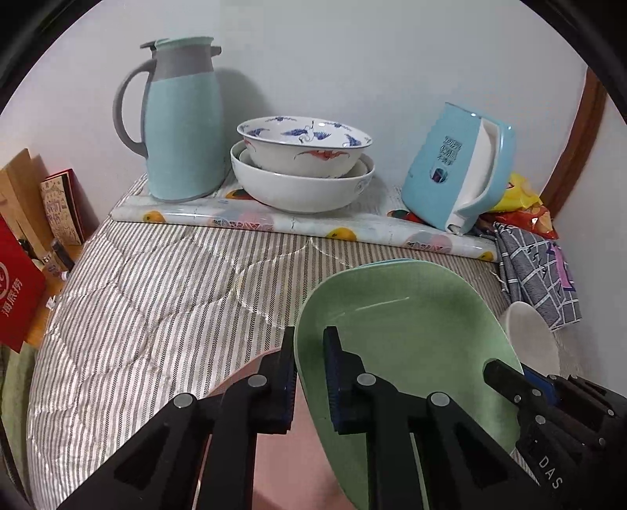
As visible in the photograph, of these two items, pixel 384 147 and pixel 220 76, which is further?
pixel 384 147

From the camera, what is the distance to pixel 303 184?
235mm

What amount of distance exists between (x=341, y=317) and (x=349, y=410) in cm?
8.7

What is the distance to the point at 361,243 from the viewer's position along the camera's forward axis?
0.30m

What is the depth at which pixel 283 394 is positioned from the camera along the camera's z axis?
0.07 metres

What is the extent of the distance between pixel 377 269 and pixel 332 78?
0.34 meters

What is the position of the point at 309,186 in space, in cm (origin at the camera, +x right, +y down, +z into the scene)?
(0.0, -8.9, 23.8)

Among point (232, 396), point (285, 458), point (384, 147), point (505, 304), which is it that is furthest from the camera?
point (384, 147)

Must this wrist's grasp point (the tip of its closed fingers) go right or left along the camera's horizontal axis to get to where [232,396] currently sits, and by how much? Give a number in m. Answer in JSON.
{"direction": "left", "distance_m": 0.025}

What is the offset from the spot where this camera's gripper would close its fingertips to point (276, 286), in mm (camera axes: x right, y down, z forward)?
(-33, -21, 114)

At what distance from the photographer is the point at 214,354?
19.1 centimetres

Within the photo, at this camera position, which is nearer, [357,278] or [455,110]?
[357,278]

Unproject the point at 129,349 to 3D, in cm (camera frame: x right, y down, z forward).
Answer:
(-17.2, 7.3, 17.4)

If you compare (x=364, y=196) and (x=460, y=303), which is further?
(x=364, y=196)

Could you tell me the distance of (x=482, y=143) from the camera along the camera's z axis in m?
0.22

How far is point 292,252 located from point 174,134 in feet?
0.71

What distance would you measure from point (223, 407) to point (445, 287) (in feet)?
0.53

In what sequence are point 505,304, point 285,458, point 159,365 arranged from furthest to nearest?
point 505,304, point 159,365, point 285,458

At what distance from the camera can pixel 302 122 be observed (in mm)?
338

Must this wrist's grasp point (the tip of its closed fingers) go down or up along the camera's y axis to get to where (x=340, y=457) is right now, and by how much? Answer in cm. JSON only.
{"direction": "down", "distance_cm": 6.3}

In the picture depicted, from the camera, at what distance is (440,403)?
6.3 cm

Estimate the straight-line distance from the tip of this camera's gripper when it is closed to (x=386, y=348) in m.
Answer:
0.06

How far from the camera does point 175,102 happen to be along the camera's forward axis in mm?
203

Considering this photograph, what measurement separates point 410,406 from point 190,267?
246 millimetres

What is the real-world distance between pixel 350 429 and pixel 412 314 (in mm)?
118

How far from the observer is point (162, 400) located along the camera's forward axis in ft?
0.51

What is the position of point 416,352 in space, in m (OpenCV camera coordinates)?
(0.075, 0.056, 0.151)
